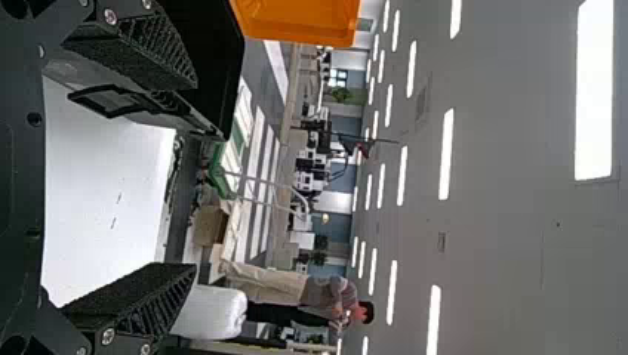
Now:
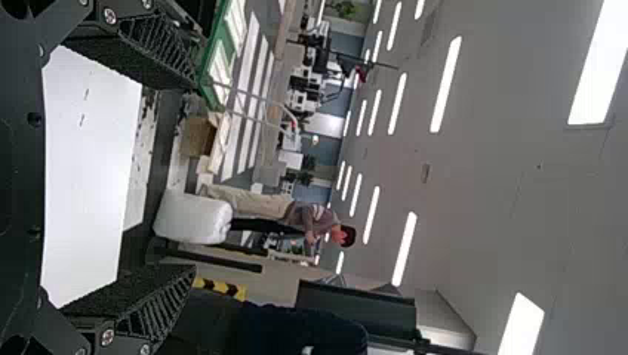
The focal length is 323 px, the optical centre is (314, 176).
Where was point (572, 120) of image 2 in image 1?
[578, 176]
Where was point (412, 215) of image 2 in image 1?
[436, 288]
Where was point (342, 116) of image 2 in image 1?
[350, 191]
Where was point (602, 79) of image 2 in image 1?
[596, 135]
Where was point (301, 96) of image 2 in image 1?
[308, 177]
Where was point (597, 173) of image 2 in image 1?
[621, 227]
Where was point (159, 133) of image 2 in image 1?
[173, 225]
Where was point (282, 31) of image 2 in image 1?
[285, 120]
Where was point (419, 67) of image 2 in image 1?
[418, 139]
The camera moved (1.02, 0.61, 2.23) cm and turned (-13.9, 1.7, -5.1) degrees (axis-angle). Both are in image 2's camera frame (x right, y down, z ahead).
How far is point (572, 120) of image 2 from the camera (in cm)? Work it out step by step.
Match in image 1: (578, 176)
Lens distortion: small
Without the rotation = (578, 176) rotated by (13.9, -1.7, 5.1) degrees = (570, 121)
Parallax in x = 570 - 572 = -2 px, too small to triangulate
Depth ~ 205.6 cm
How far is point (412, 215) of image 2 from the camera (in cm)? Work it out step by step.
Match in image 1: (436, 288)
Lens distortion: small
Without the rotation = (436, 288) rotated by (13.9, -1.7, 5.1) degrees = (412, 214)
Parallax in y = 214 - 215 = -1 px, too small to triangulate
Depth ~ 456.5 cm
